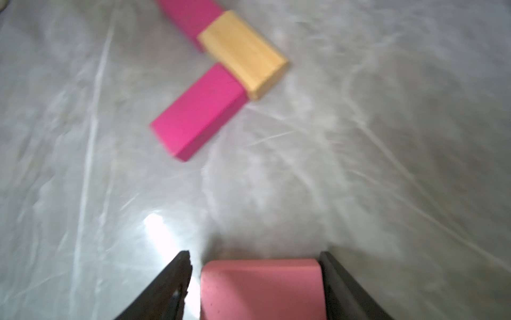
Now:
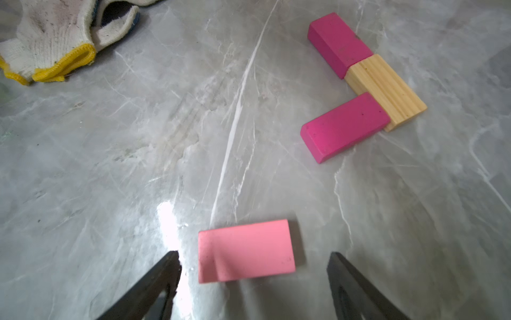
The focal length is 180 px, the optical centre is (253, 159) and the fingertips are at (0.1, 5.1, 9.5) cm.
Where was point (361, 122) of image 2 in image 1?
[211, 101]
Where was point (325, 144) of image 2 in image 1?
[175, 141]
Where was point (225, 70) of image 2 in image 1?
[75, 79]
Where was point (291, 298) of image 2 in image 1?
out of view
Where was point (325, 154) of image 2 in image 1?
[176, 152]
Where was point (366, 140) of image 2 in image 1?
[233, 118]
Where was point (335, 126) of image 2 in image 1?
[183, 115]
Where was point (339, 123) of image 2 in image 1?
[186, 111]
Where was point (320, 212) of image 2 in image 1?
[191, 219]
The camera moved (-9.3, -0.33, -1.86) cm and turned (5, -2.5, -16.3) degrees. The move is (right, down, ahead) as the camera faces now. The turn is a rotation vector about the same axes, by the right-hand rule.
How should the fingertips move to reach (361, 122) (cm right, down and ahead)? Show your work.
Match in image 1: (211, 101)
Lens distortion: small
With the camera's turn undone = (211, 101) rotated by (-5, 2.5, 16.3) degrees = (235, 110)
Parallax in x = 235 − 361 = -126 px
Pixels from centre = 235 − 253 = -18 px
Depth = (focal length × move right − pixels from centre × move ahead) ÷ parallax = (180 × (-9.3) − (-18) × (-1.86)) ÷ (-126) = (-1674 − 33.48) ÷ (-126) = -1707.48 ÷ (-126) = 13.6 cm
Right of the camera ≈ 8.2 cm
Down from the camera ≈ -2.6 cm
Offset = (right, down, depth) − fingertips = (8.2, -2.6, 13.6) − (0.1, 5.1, 9.5) = (8.1, -7.7, 4.1) cm
Is that point where the fingertips would close? no
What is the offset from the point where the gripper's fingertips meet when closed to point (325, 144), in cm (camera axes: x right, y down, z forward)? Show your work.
Match in image 1: (175, 141)
Lens distortion: small
With the camera's turn undone = (175, 141) rotated by (-5, 2.5, 16.3) degrees = (191, 137)
Parallax in x = 191 − 325 = -134 px
Pixels from centre = 191 − 253 = -62 px
Depth = (focal length × move right − pixels from centre × move ahead) ÷ parallax = (180 × (-9.3) − (-62) × (-1.86)) ÷ (-134) = (-1674 − 115.32) ÷ (-134) = -1789.32 ÷ (-134) = 13.4 cm
Right of the camera = (x − centre x) × depth ÷ focal length = (325 − 253) × 13.4 ÷ 180 = 5.4 cm
Down from the camera = (y − centre y) × depth ÷ focal length = (144 − 159) × 13.4 ÷ 180 = -1.1 cm
Offset = (right, down, depth) − fingertips = (5.4, -1.1, 13.4) − (0.1, 5.1, 9.5) = (5.3, -6.2, 3.9) cm
Is that point where the fingertips would close? no
